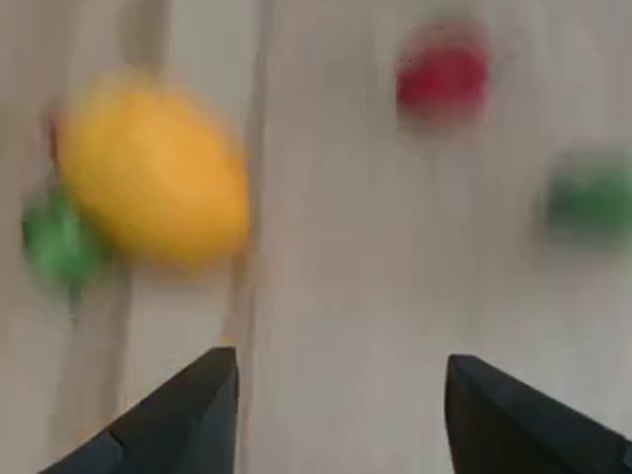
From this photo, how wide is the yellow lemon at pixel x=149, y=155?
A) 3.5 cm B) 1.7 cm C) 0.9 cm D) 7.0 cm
D) 7.0 cm
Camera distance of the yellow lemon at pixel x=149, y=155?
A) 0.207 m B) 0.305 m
A) 0.207 m
